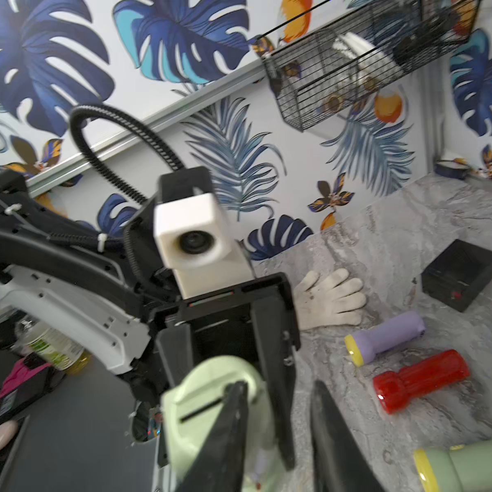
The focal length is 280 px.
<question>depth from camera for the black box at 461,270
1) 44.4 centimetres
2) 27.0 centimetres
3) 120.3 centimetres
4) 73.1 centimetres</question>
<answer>1) 44.4 centimetres</answer>
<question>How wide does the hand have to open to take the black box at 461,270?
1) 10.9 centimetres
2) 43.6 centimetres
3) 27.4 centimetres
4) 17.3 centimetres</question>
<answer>1) 10.9 centimetres</answer>
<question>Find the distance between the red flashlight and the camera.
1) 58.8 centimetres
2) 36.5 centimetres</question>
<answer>2) 36.5 centimetres</answer>
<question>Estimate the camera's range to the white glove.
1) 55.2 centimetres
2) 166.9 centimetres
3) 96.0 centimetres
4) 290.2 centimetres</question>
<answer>1) 55.2 centimetres</answer>
